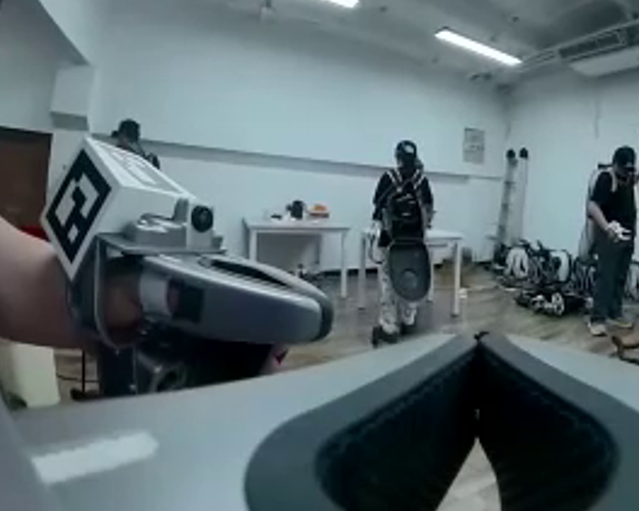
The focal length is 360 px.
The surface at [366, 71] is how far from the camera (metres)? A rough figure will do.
4.5 m
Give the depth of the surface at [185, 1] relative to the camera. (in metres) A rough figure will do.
3.8 m
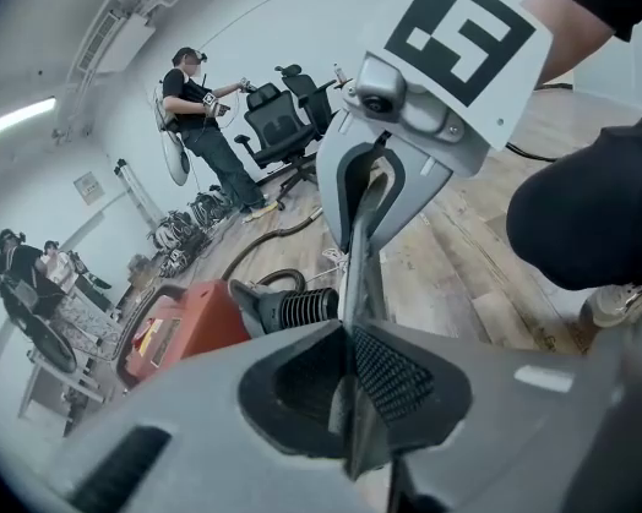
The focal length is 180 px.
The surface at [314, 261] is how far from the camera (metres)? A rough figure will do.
0.9 m
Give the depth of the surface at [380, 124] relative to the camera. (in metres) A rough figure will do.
0.1 m
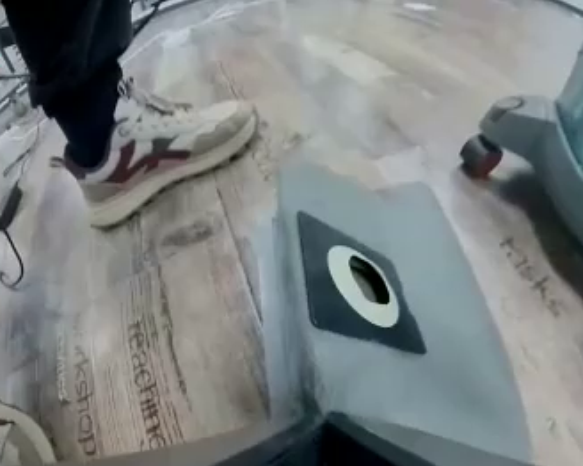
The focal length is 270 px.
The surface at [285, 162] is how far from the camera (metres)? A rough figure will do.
0.4 m
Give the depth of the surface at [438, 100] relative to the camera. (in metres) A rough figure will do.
0.4 m
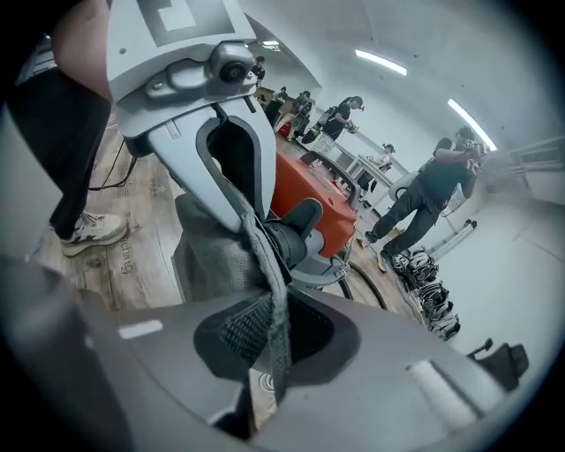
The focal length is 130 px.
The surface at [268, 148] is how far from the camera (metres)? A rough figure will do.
0.1 m
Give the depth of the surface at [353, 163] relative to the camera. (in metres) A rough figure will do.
2.0 m
